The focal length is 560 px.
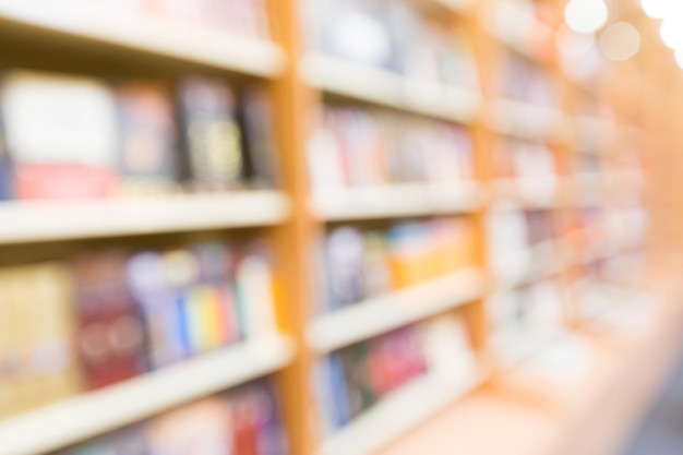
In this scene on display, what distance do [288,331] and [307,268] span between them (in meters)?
0.15

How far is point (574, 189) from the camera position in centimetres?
308

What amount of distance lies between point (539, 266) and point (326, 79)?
1763 mm

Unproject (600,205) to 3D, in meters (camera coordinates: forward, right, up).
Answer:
(3.58, 1.65, 0.14)

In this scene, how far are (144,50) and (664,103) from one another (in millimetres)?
5133

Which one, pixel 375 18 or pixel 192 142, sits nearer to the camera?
pixel 192 142

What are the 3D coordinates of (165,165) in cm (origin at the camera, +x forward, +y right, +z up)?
(111, -35, 12)

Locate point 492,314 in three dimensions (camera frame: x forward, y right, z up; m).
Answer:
(2.22, 0.59, -0.34)

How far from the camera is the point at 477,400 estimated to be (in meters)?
2.13

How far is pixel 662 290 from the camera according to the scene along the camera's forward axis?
390 cm

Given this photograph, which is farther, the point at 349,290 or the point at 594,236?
the point at 594,236

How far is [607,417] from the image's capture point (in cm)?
252

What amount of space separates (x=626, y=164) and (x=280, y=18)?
3587mm

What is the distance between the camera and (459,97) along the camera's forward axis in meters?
2.03

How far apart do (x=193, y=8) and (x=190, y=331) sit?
652 millimetres

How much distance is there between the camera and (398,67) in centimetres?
176

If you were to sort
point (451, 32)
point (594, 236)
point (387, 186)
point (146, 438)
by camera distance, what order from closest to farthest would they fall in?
point (146, 438) → point (387, 186) → point (451, 32) → point (594, 236)

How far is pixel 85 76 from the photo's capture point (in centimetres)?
120

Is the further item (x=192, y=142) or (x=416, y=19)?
(x=416, y=19)

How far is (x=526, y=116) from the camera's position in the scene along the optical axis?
2.57 meters

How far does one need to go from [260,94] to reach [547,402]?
153 centimetres

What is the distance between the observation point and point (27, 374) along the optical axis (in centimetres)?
89

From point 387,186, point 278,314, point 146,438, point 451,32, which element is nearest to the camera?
point 146,438
